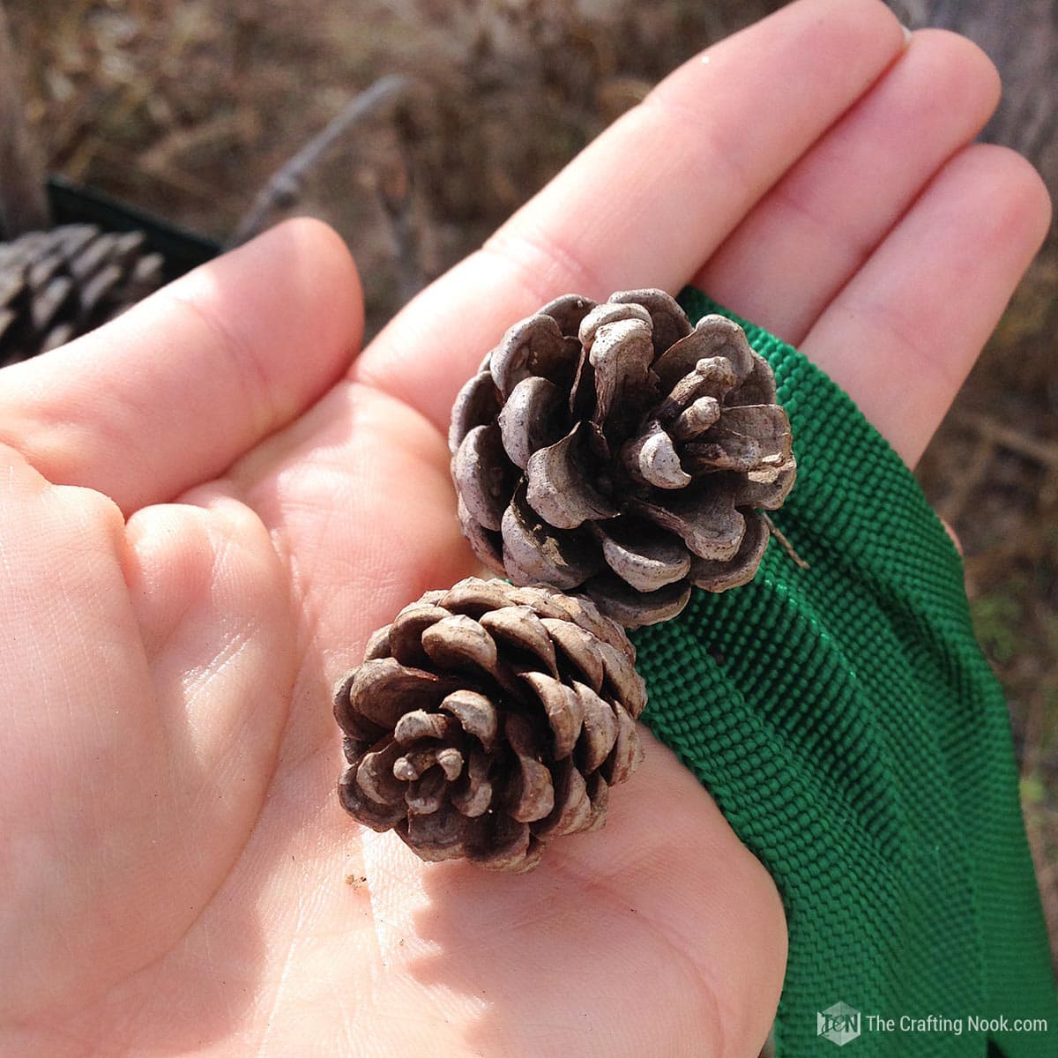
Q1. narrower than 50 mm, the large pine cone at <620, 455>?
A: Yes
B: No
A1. A

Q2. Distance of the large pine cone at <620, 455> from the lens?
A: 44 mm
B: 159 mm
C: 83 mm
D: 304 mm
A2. B

